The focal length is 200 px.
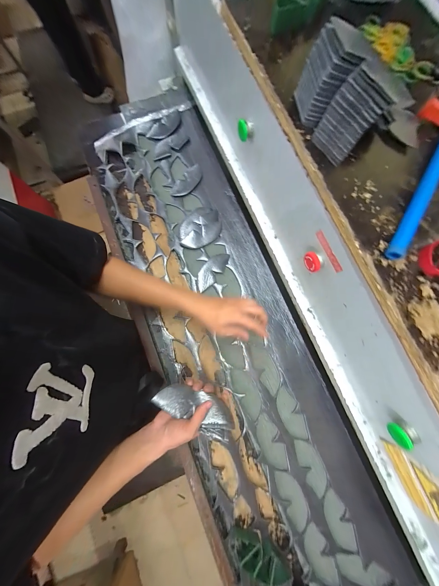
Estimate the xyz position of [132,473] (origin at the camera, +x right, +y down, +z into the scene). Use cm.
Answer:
(-14.6, 30.5, 33.8)

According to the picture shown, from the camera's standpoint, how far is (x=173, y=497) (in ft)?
4.559

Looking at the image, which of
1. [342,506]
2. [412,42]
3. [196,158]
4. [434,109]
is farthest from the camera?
[196,158]

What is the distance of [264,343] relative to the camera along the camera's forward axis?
22.14 inches

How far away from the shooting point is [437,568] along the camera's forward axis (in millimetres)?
397

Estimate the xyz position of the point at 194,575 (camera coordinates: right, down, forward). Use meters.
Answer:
(-0.159, 1.824, 1.296)

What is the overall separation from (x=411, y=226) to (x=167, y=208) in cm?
60.5

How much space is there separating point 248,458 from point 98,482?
0.356 meters

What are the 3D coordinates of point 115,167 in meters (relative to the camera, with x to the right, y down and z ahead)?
(-0.365, -0.438, 0.700)

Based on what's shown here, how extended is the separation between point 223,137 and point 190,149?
155mm

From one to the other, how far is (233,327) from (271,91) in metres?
0.430

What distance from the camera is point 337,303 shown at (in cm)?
37.9

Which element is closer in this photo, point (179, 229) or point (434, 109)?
point (434, 109)

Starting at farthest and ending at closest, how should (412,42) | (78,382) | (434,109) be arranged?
(412,42) > (434,109) > (78,382)

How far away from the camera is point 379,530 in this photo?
48.3cm

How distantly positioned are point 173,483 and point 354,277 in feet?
6.038

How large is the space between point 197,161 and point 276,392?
2.528 feet

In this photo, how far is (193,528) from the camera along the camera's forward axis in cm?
133.1

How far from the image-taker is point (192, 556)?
1.305 m

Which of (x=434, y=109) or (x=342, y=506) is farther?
(x=342, y=506)

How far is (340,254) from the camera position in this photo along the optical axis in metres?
0.329

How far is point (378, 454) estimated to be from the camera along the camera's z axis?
1.430 feet

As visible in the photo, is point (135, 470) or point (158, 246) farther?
point (158, 246)
